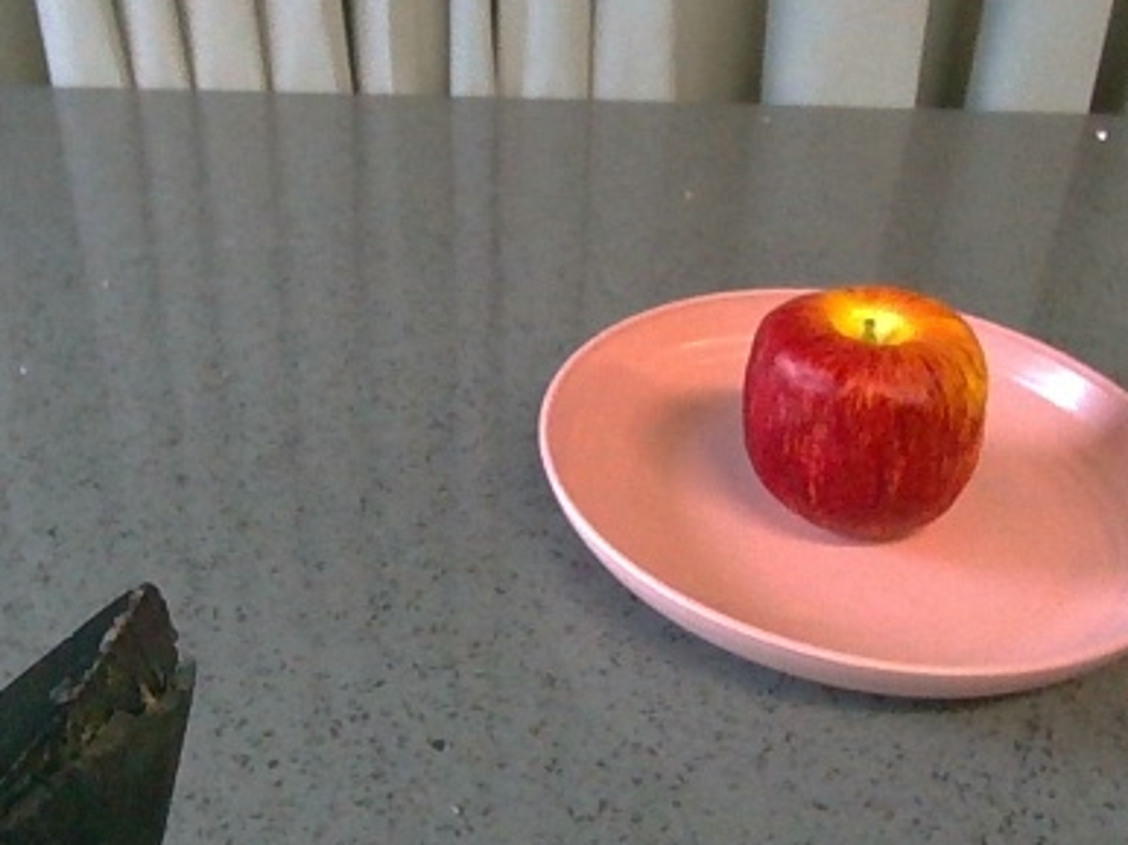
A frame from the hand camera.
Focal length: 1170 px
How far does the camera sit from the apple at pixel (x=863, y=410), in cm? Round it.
Roughly 31 centimetres.
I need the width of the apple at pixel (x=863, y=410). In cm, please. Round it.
Roughly 7 centimetres.
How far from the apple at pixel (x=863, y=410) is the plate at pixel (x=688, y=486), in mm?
Roughly 75 millimetres.
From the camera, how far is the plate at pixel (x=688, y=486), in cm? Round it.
Roughly 37 centimetres.
